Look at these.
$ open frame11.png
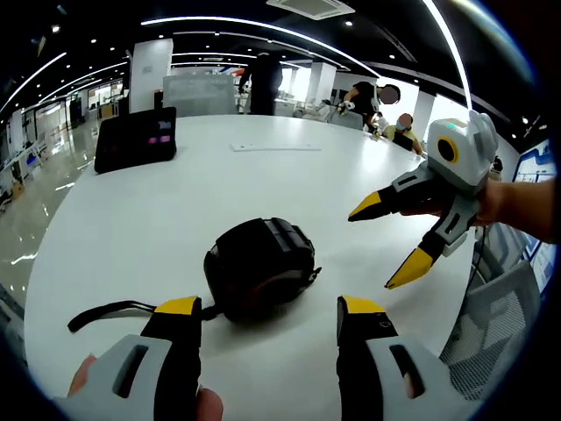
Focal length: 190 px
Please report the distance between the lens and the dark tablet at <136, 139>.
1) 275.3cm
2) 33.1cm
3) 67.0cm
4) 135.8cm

2

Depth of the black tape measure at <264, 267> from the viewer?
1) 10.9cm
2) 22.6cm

1

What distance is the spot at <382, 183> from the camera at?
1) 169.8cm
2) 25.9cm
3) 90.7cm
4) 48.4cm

4

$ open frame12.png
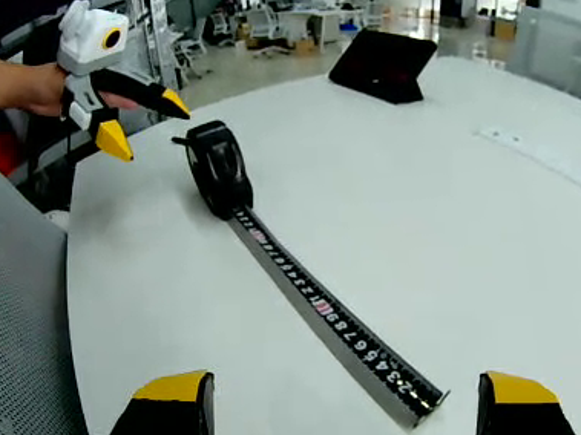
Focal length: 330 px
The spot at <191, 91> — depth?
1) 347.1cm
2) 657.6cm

1

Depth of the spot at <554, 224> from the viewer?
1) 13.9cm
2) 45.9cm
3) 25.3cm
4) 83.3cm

3

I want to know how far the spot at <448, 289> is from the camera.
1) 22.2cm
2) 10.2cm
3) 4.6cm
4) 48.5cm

1

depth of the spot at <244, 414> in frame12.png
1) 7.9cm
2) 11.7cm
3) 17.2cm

3

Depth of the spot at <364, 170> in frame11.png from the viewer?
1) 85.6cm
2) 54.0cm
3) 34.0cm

2

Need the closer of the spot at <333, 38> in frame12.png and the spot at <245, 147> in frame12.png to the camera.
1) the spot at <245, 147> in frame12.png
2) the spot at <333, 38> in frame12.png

1

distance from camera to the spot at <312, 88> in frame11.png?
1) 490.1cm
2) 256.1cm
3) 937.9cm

1

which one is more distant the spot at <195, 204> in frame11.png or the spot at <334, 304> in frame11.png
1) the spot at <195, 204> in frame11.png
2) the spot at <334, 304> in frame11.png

1

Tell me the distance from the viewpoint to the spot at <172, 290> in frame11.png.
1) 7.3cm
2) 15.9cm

2

